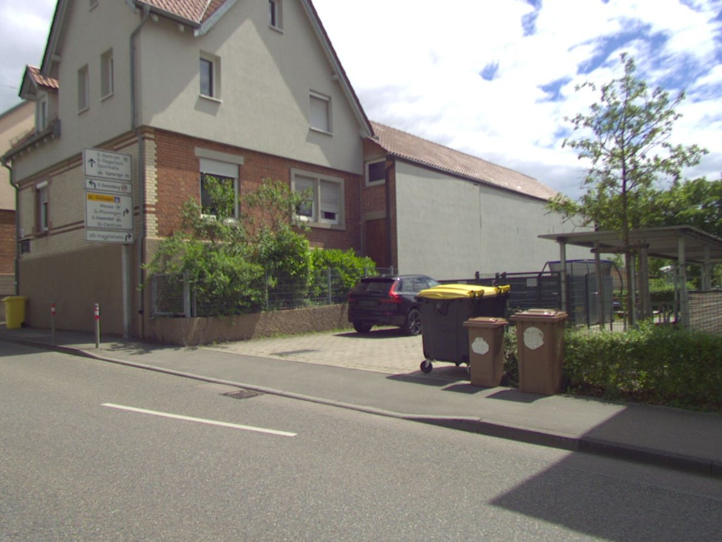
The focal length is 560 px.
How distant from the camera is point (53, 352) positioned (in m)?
11.6

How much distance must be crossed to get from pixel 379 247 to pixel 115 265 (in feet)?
30.5

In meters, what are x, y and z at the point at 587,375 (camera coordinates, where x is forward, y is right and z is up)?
(7.58, 2.96, -1.34)

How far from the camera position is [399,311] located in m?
14.8

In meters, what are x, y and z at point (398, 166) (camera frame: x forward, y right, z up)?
(19.85, 1.30, 3.59)

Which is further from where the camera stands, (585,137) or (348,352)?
(348,352)

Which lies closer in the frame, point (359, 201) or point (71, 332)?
point (71, 332)

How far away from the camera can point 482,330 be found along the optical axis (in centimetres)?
771

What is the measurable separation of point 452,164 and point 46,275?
1644cm

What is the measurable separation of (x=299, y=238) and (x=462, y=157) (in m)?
15.9

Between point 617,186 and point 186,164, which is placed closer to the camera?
point 617,186

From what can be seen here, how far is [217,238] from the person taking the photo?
1438cm

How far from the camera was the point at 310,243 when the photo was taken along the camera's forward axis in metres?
16.1

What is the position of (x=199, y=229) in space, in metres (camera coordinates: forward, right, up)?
(14.69, -4.36, 1.08)

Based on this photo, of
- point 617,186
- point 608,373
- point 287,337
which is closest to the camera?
point 608,373

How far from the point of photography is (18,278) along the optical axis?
1906cm

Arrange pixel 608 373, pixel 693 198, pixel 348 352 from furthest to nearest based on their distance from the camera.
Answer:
1. pixel 348 352
2. pixel 693 198
3. pixel 608 373

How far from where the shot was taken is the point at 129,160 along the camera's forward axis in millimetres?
13816

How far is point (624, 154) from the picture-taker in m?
9.12

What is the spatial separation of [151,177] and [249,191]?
3.26 metres

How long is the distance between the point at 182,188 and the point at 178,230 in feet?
5.76

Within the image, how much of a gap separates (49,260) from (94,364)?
9142mm

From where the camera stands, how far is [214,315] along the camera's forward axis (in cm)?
1316
